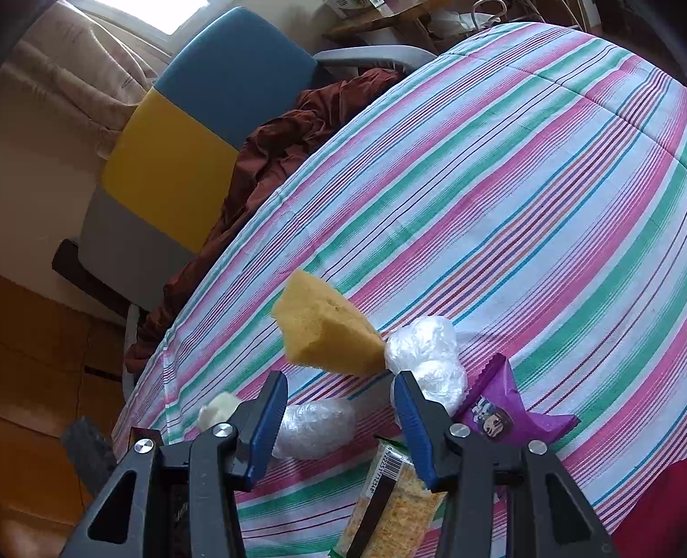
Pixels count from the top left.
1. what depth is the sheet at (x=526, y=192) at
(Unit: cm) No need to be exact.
18 centimeters
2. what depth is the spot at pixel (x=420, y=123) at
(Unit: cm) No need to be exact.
28 centimeters
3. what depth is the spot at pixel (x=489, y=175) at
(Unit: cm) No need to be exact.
21 centimeters
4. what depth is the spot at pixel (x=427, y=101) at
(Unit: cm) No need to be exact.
29 centimeters
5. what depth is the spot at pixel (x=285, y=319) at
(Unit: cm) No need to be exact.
16 centimeters
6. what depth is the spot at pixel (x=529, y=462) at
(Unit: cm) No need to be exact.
5 centimeters
